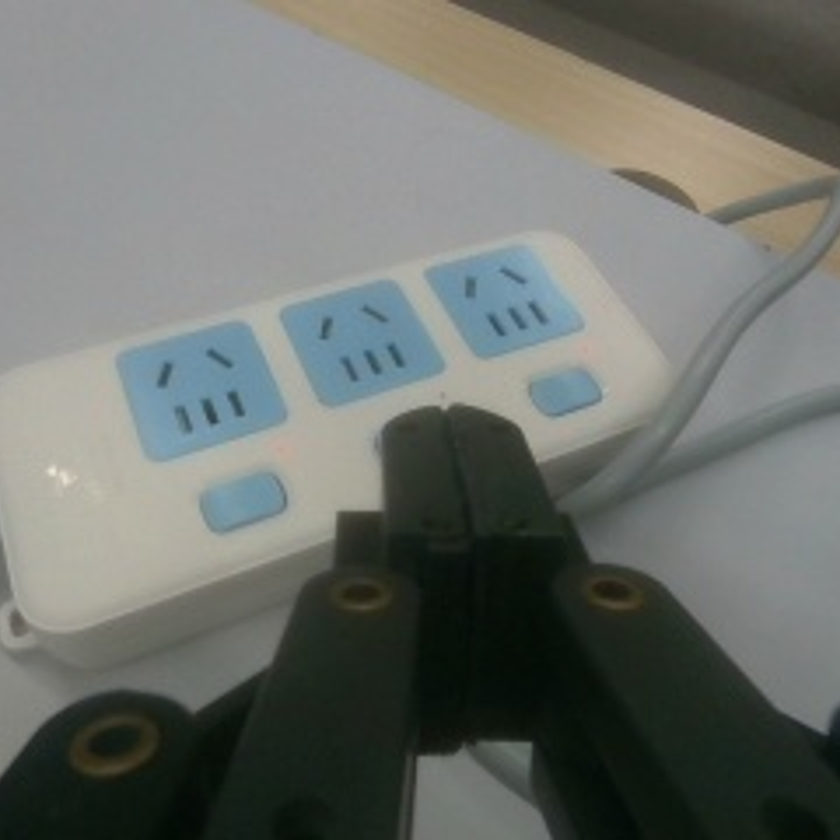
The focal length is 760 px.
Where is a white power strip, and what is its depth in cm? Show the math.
Location: (183, 439)
Edges: (3, 532), (654, 352)
Span in the image = sqrt((654 - 3)^2 + (532 - 352)^2) = 675 px
Physical span: about 16.2 cm
Distance from the camera = focal length * physical span / span in the image = 760 * 16.2 / 675 = 18.2 cm
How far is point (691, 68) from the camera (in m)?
1.454
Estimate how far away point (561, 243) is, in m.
0.221
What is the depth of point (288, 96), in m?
0.297
